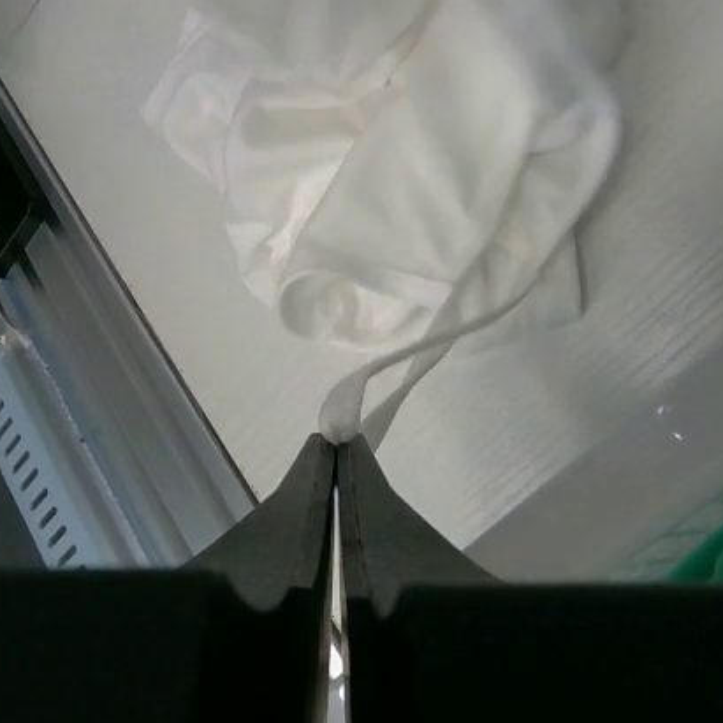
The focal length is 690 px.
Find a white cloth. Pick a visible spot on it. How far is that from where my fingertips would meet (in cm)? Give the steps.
Where the fingertips would meet: at (335, 452), depth ≈ 14.9 cm
White cloth: at (407, 194), depth ≈ 20.2 cm
Ahead = object depth − fingertip depth = 20.2 − 14.9 = 5.3 cm
Right of the fingertips ≈ 2.1 cm
Down from the fingertips ≈ -7.0 cm
Straight-line distance = √(ahead² + right² + down²) = √(5.3² + 2.1² + (-7.0)²) = 9.0 cm
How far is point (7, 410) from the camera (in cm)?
36.2
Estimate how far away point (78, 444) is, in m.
0.333
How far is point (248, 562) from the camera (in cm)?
8.1
